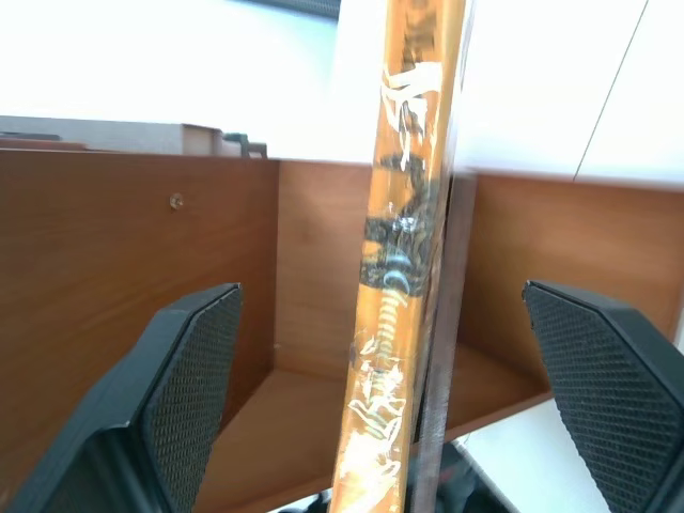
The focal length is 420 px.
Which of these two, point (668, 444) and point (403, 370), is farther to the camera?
point (403, 370)

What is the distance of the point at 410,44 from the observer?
0.311ft

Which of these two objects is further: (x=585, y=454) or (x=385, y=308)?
(x=385, y=308)

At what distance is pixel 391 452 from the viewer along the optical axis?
4.49 inches

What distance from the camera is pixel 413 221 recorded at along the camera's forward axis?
0.10 metres

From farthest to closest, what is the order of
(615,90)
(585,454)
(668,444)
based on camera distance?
(615,90)
(585,454)
(668,444)

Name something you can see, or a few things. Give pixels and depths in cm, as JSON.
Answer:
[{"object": "book", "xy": [401, 267], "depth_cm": 10.5}]

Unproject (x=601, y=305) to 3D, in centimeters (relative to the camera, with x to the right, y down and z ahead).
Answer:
(4.9, 0.9, 7.8)

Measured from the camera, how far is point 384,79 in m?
0.10

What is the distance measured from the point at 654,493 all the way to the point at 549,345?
0.116ft

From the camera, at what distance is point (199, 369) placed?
76mm

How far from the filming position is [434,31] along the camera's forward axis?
93 millimetres

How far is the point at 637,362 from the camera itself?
2.60 inches

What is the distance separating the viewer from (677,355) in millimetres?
66

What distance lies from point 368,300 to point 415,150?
0.127 ft

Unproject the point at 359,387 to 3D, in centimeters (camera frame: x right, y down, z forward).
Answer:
(0.5, 3.5, 11.3)
